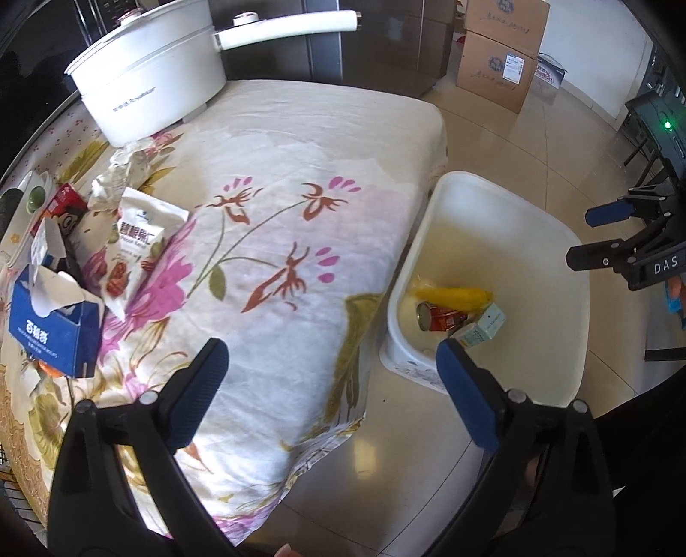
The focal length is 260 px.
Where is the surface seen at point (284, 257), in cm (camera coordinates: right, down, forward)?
(-3.0, -0.8, 16.8)

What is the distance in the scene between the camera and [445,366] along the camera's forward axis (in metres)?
0.097

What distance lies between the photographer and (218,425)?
12.1cm

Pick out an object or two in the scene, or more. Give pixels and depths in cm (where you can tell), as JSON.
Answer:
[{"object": "white pot", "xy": [150, 85], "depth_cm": 19.8}, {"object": "red can", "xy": [440, 316], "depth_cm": 42.0}, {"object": "white snack bag", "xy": [135, 245], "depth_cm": 17.4}, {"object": "blue tissue box", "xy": [56, 332]}, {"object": "small pale box", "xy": [482, 327], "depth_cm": 32.7}, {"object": "flowered tablecloth", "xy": [274, 140], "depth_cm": 23.0}]

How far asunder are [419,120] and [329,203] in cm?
15.4

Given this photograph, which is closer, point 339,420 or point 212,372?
point 212,372

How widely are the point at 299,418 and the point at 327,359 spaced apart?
37 mm

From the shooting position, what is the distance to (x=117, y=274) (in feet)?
0.536

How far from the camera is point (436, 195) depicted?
0.813ft

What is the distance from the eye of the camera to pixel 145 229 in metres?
0.174

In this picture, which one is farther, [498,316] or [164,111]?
[498,316]

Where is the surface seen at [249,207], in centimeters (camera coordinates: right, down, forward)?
(-6.2, -4.8, 19.1)

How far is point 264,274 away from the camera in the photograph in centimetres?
16.3

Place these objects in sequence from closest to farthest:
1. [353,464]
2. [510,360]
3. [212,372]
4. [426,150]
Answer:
[212,372] → [426,150] → [510,360] → [353,464]

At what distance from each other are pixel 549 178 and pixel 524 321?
2.130ft

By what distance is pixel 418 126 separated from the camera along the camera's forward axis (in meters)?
0.230

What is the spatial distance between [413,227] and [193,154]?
0.239 meters

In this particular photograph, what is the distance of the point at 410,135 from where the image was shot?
22.2cm
